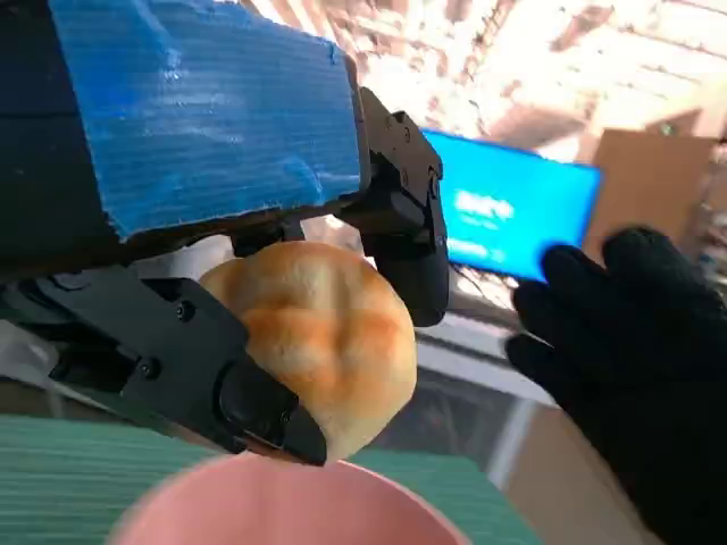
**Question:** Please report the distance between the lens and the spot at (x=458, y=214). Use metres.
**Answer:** 1.224m

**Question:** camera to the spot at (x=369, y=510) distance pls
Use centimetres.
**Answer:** 30.4cm

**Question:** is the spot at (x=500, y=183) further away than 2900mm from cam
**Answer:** No

